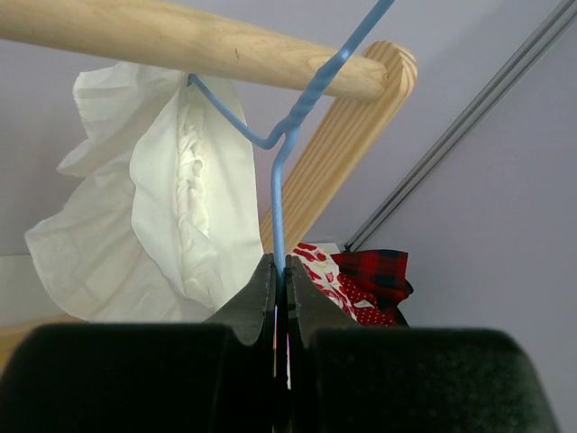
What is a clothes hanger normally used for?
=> It is used to hang up clothes so they stay neat and don't crease.
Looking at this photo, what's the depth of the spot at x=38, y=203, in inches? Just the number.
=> 21.2
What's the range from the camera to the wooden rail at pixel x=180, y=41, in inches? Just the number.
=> 6.3
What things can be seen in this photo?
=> A wooden rack, a blue hanger, white fabric, red patterned fabric, a metal strip and black gripper fingers.
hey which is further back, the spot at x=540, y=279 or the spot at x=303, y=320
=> spot at x=540, y=279
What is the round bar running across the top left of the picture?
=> It is a light-coloured wooden rail.
